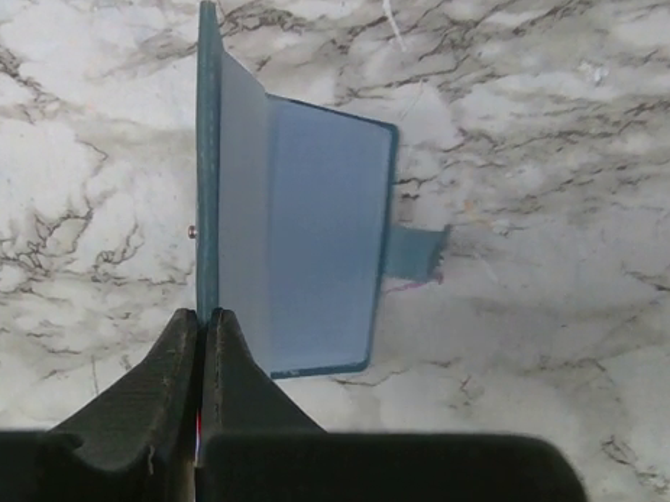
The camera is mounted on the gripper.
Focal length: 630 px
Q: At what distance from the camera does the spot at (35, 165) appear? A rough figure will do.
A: 282 millimetres.
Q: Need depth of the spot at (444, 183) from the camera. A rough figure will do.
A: 269 millimetres.
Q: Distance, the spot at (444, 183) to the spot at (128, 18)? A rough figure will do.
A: 158 millimetres.
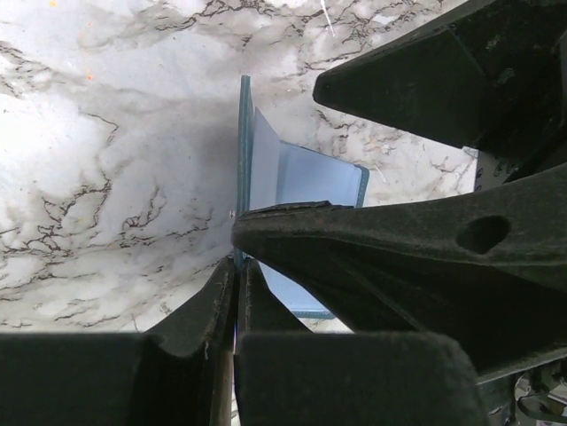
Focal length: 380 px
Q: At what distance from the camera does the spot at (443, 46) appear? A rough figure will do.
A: 146 millimetres.
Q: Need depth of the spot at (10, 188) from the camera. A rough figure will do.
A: 159 millimetres.
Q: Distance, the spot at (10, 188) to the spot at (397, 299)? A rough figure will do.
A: 163 millimetres.
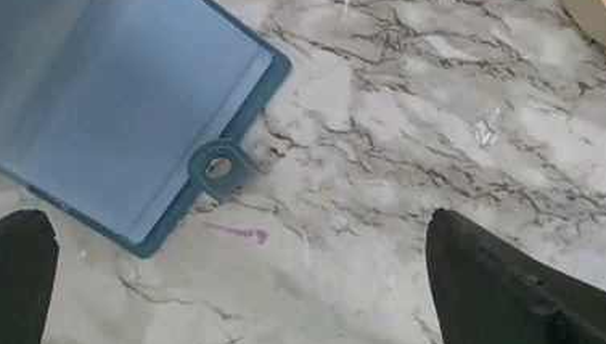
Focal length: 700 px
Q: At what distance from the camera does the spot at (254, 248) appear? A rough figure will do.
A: 293 millimetres.
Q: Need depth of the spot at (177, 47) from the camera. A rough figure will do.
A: 265 millimetres.
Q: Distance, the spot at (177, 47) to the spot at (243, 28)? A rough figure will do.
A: 27 millimetres.
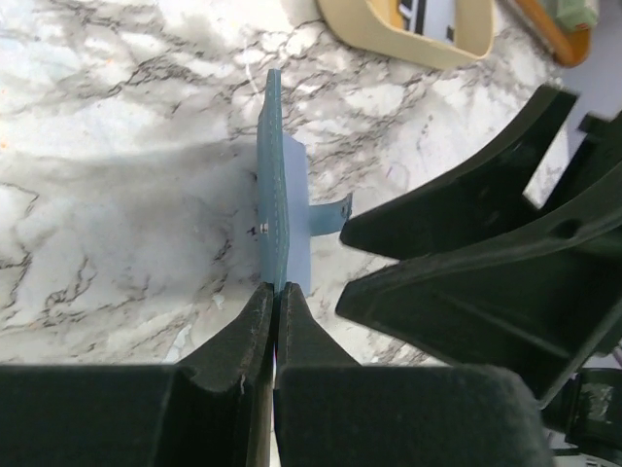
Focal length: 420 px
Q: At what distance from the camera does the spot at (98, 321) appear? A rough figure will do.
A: 202 millimetres.
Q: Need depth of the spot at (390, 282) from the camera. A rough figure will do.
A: 153 millimetres.
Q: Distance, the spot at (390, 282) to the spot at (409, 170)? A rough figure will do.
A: 239 millimetres.
